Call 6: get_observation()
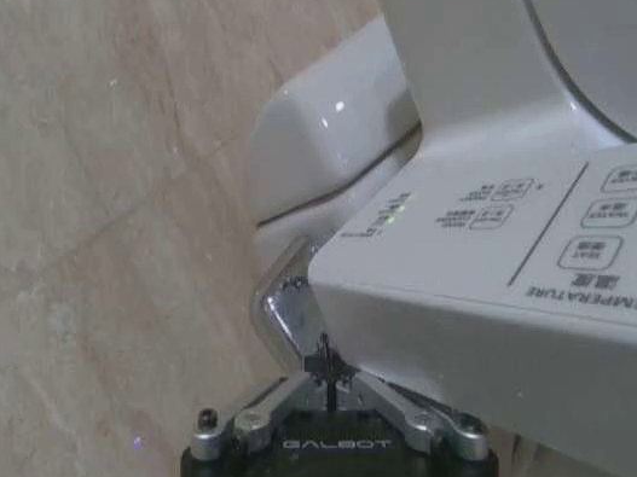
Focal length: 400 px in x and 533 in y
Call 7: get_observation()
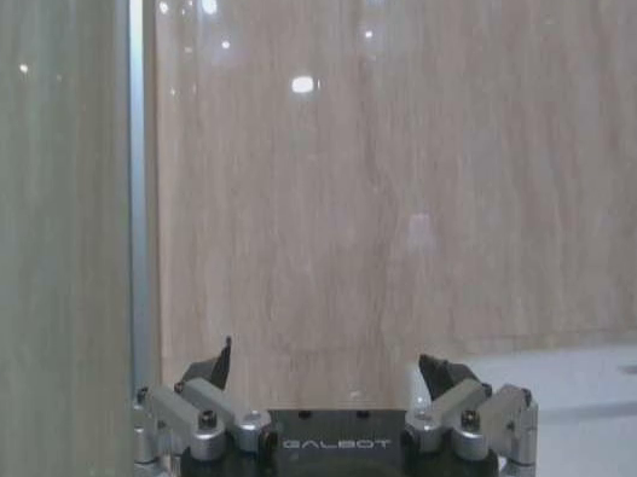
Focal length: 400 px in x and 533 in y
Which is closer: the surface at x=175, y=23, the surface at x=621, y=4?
the surface at x=175, y=23
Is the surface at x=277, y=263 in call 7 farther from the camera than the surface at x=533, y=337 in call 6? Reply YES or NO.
YES
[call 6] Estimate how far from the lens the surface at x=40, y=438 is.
around 0.261 m
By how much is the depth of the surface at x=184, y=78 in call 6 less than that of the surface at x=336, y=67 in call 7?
0.282 m
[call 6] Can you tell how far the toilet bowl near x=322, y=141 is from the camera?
around 0.256 m
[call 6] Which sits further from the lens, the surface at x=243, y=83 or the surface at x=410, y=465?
the surface at x=243, y=83
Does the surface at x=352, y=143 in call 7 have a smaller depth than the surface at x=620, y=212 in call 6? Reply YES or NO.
NO
